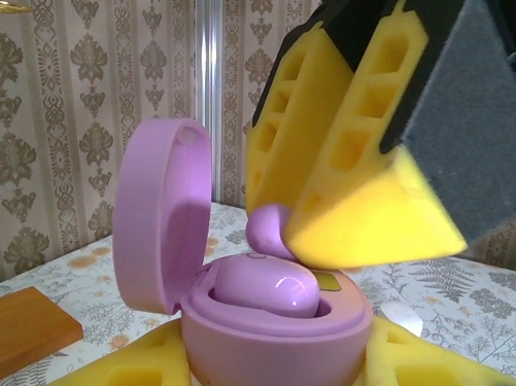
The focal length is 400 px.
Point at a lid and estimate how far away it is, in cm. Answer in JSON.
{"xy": [176, 212], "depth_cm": 9.4}
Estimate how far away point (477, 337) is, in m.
0.480
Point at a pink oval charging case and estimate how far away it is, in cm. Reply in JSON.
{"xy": [265, 361], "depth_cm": 6.6}
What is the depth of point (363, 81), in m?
0.094
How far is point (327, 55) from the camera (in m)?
0.121
